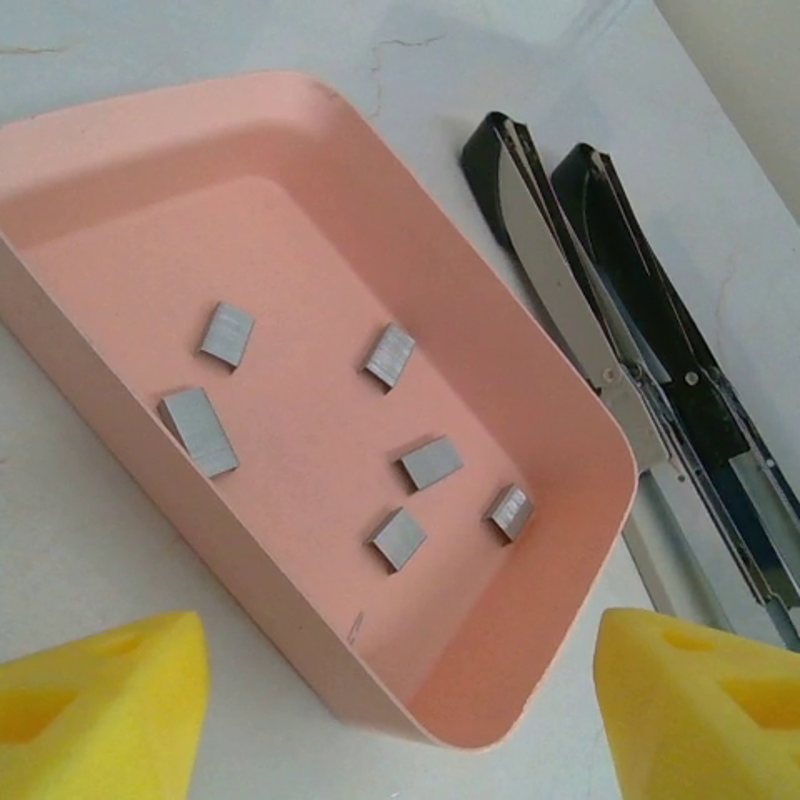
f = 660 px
Input: do i go right to grab the pink tray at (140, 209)? Yes or no?
Output: No.
Input: What depth does the camera see the pink tray at (meters)? Number only.
Output: 0.205
Input: Homework: in the wrist camera image, how far above or below the gripper axis is the pink tray (meters)? Number only. Count up as positive.
Output: 0.037
